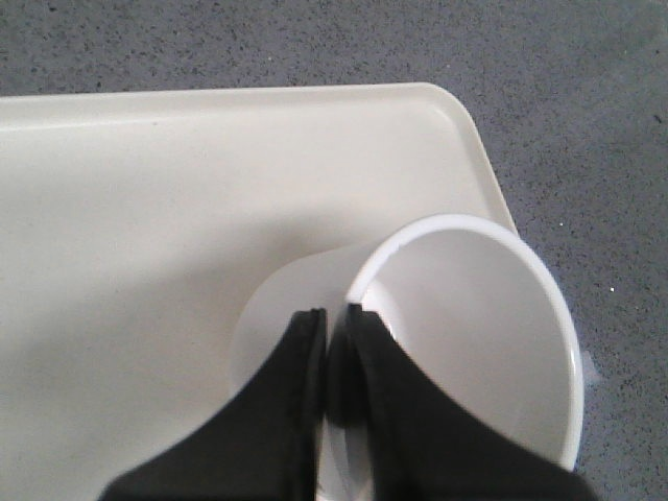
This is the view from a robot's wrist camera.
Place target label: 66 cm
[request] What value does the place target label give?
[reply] 66 cm
[request] Could you estimate how far the plate at pixel (158, 208) is from the camera in mm? Answer in a sentence.
[reply] From the lens, the plate at pixel (158, 208) is about 235 mm away.
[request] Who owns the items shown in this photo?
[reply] The photo can't show who owns them, so I can't tell.
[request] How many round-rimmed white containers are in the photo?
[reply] Just one.
[request] is the camera less than 97 mm away from the mug at pixel (470, 324)
Answer yes or no.
[reply] No
[request] Work out how far pixel (114, 152) is from the camera's viewpoint. (Unit: mm) Answer in a sentence.
[reply] Relative to the camera, pixel (114, 152) sits at a depth of 233 mm.
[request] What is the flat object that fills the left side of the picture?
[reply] It is a cream-colored tray with rounded corners.
[request] Does pixel (406, 440) fall at a range of less than 30 mm from the camera? Answer yes or no.
[reply] No
